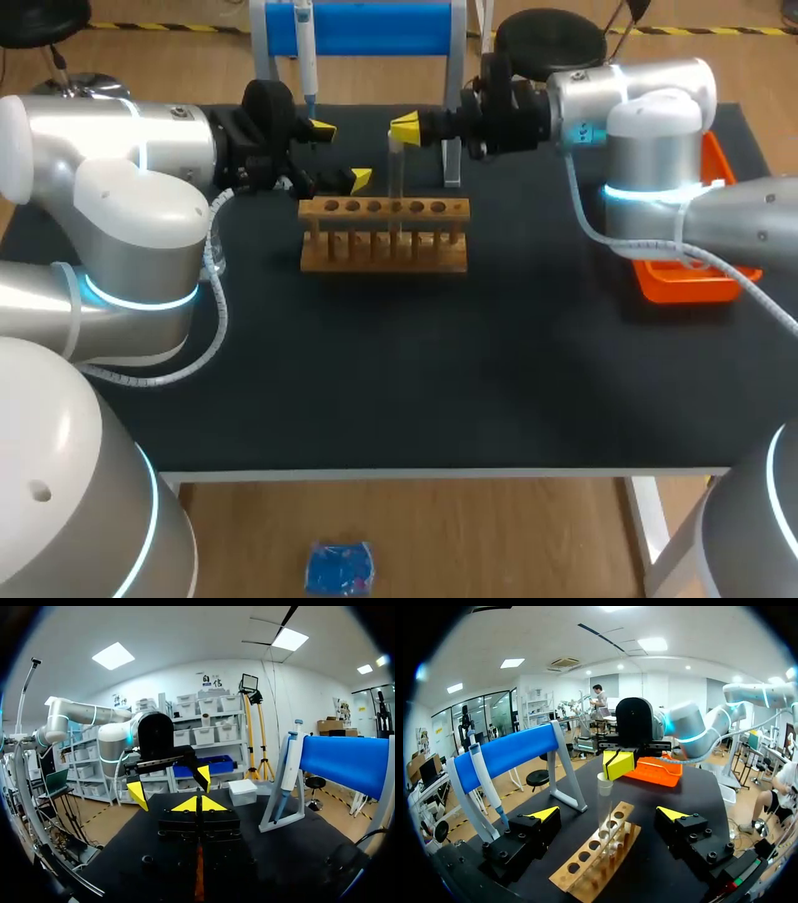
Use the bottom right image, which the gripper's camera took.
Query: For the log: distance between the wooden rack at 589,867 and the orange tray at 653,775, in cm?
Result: 41.6 centimetres.
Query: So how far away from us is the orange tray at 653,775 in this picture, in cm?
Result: 49.8 centimetres.
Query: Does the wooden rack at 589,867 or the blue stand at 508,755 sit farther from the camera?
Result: The blue stand.
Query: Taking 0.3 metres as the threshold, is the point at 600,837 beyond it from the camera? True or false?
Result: False.
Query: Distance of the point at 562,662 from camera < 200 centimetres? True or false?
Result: False.
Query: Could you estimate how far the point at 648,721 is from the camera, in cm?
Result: 21.3 centimetres.
